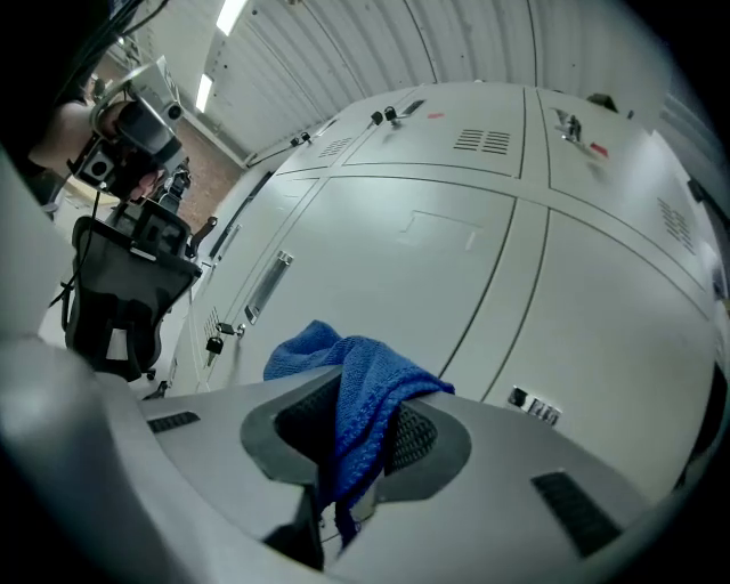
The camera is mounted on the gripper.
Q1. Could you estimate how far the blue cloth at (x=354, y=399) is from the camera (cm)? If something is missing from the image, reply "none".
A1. 8.0

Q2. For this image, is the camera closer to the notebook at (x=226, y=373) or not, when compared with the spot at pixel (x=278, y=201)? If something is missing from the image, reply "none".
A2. none

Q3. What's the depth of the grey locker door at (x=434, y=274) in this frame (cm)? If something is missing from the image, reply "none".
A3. 12.8

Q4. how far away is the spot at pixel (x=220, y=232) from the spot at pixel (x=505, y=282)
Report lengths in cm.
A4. 417.1

